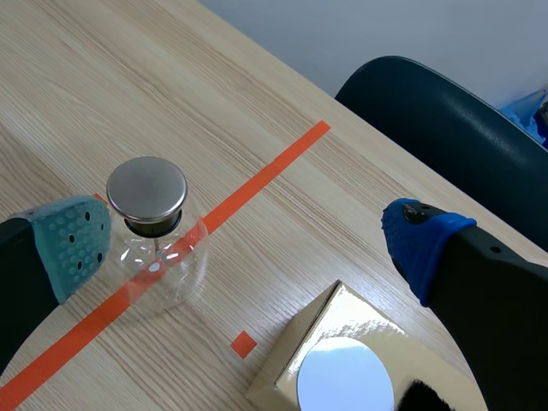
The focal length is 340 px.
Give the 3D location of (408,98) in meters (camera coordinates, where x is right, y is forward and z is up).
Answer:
(0.209, 0.541, 0.169)

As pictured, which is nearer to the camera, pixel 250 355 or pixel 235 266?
pixel 250 355

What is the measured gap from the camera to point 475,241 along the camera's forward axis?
0.078m

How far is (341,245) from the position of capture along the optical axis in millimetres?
407

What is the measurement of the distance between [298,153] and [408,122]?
0.208 meters

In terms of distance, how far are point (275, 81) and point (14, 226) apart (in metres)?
0.513

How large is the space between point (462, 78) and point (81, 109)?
1.382 metres

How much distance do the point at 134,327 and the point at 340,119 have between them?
406 millimetres

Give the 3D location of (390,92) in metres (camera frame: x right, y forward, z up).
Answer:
(0.181, 0.545, 0.180)

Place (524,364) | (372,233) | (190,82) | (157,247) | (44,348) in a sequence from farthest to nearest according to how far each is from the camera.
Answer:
(190,82) > (372,233) > (44,348) > (157,247) > (524,364)

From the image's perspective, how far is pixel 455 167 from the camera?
53.2cm

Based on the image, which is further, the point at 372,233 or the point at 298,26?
the point at 298,26

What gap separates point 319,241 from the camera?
402mm

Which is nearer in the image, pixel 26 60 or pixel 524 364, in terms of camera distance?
pixel 524 364

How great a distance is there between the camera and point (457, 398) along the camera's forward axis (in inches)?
9.21

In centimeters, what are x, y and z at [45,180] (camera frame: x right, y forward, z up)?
(-25.5, 36.2, 2.5)

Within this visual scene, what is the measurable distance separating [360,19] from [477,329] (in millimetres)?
1144

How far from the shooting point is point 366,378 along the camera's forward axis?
227 mm

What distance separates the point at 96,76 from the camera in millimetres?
461

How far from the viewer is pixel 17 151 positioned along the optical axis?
1.222 feet

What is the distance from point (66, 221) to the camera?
0.292 feet

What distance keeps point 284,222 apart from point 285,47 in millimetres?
823

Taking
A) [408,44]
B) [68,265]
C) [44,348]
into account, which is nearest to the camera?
[68,265]
